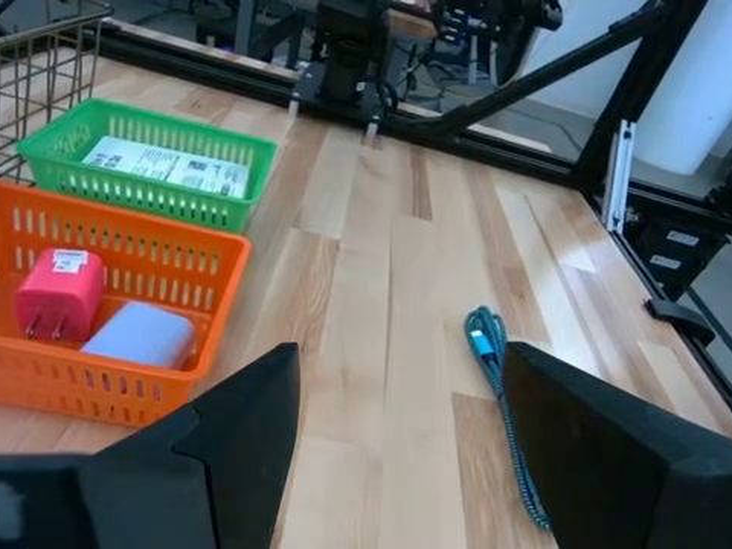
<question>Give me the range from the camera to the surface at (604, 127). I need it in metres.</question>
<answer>About 0.66 m.</answer>
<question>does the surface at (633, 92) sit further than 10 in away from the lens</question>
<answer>Yes.</answer>
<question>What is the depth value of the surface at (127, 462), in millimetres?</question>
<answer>About 57 mm.</answer>
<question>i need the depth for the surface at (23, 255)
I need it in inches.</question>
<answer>About 11 in.</answer>
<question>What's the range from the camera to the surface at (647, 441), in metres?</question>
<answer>About 0.06 m.</answer>
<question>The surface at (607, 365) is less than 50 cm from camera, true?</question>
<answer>Yes.</answer>
